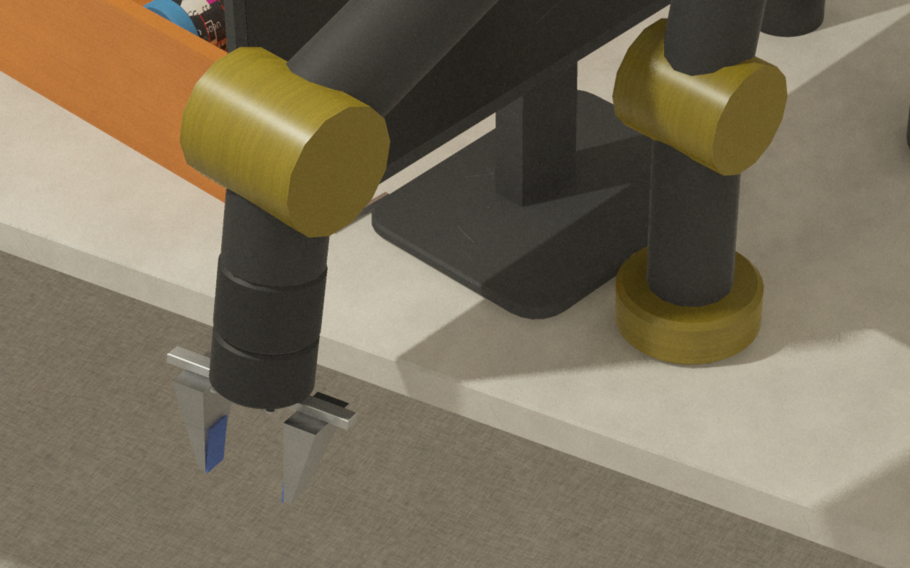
**Question:** Distance between the spot at pixel (689, 151) and the spot at pixel (645, 142) please
A: 0.11 m B: 0.27 m C: 0.43 m D: 0.17 m
**Answer:** B

**Question:** please estimate depth for the spot at pixel (538, 239)
A: 1.31 m B: 1.85 m
**Answer:** B

**Question:** distance from the spot at pixel (538, 239) to the spot at pixel (826, 483)?
A: 0.13 m B: 0.03 m C: 0.29 m D: 0.06 m
**Answer:** C

**Question:** how about the spot at pixel (645, 142), is it farther than 5 m from the camera
A: Yes B: No
**Answer:** B

**Question:** What's the depth of the spot at pixel (538, 152) in this frame?
A: 1.07 m B: 1.86 m
**Answer:** B

**Question:** Which is the closer of the two, the spot at pixel (689, 151) or the spot at pixel (288, 99)?
A: the spot at pixel (689, 151) B: the spot at pixel (288, 99)
**Answer:** B

